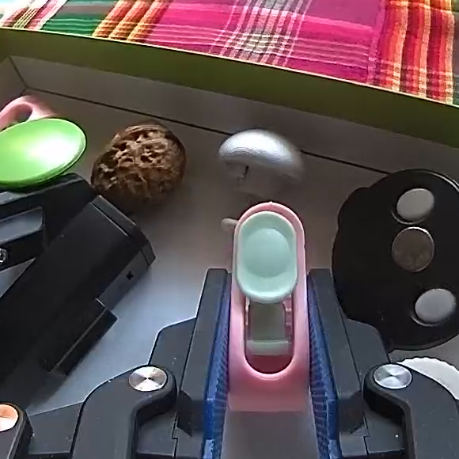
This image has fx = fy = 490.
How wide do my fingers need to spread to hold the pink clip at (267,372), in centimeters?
1.7 cm
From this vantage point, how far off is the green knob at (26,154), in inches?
4.9 in
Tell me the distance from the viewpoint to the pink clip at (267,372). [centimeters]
10.1 cm
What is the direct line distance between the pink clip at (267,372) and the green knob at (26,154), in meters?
0.086 m
